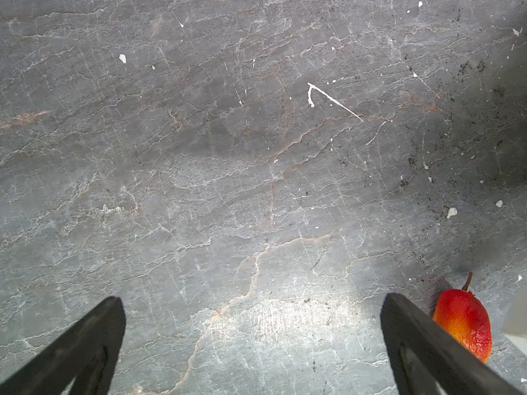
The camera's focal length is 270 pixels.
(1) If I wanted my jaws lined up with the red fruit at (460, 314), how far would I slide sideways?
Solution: 0.186m right.
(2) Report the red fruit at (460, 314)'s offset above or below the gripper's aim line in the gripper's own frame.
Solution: 0.132m down.
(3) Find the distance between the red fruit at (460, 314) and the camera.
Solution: Around 0.239m.
